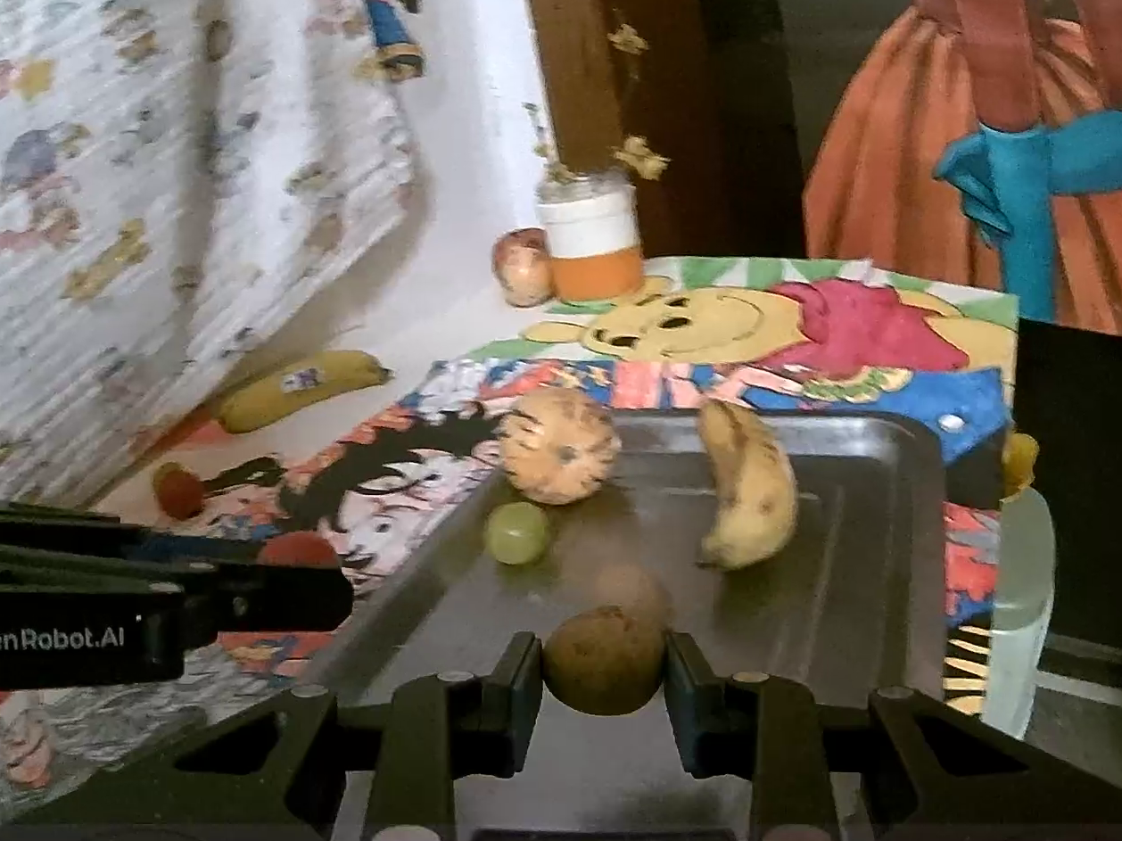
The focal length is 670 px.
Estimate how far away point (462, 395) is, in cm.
43.1
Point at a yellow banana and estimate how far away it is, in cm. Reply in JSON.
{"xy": [755, 484], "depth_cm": 23.9}
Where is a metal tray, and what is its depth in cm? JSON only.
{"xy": [840, 614], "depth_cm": 21.0}
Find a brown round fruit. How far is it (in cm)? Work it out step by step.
Pixel: (602, 662)
Edge pixels: (602, 607), (602, 715)
Apparent size = 715 − 607 = 108 px
True size ≈ 2.4 cm
Distance from the camera = focal length × true size / apparent size = 670 × 2.4 / 108 = 14.9 cm
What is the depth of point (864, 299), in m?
0.46
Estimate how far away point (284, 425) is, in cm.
45.2
